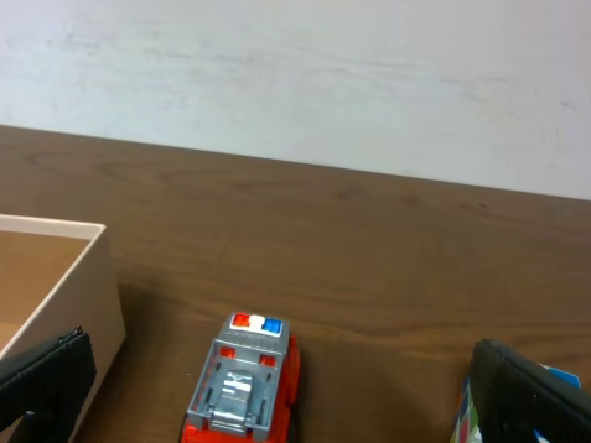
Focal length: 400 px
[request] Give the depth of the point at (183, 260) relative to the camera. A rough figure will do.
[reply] About 0.39 metres
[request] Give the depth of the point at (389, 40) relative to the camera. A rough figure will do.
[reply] About 0.51 metres
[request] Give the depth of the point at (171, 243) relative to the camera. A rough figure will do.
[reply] About 0.41 metres
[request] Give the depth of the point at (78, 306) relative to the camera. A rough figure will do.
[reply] About 0.22 metres
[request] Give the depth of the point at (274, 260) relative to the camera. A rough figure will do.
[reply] About 0.40 metres
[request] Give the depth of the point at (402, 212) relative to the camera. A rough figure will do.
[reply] About 0.51 metres
